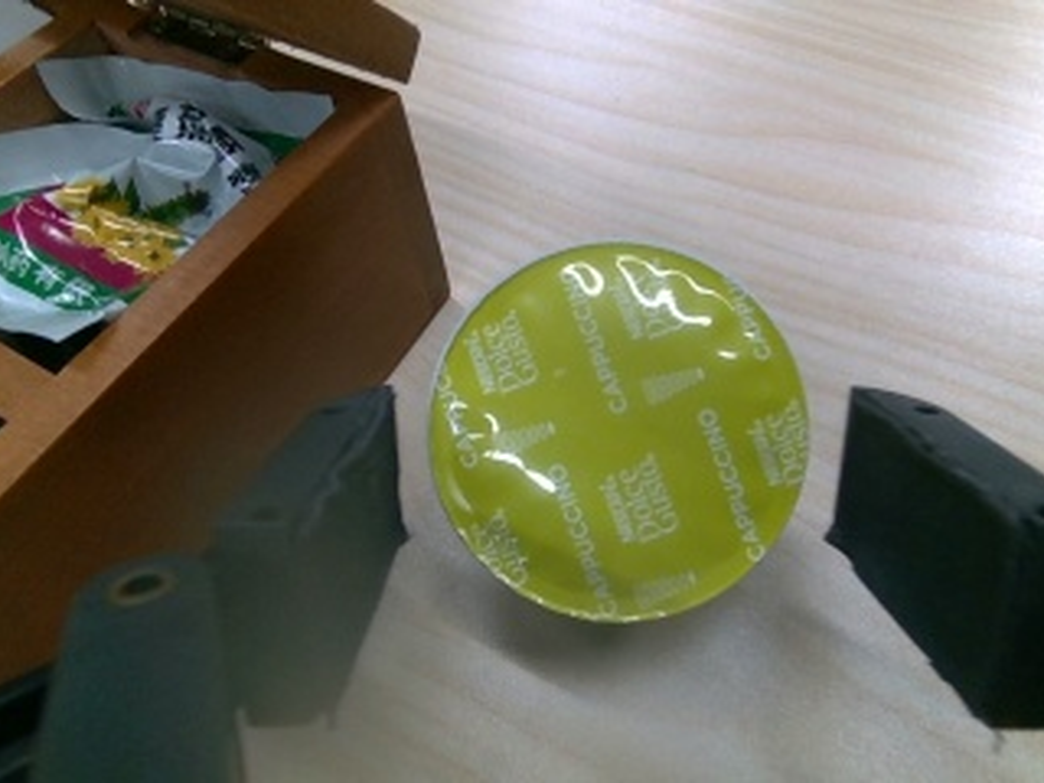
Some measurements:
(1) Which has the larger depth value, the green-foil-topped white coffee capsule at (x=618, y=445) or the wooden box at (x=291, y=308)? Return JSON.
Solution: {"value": "wooden box"}
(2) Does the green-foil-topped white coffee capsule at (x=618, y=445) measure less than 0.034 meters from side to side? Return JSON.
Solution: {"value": false}
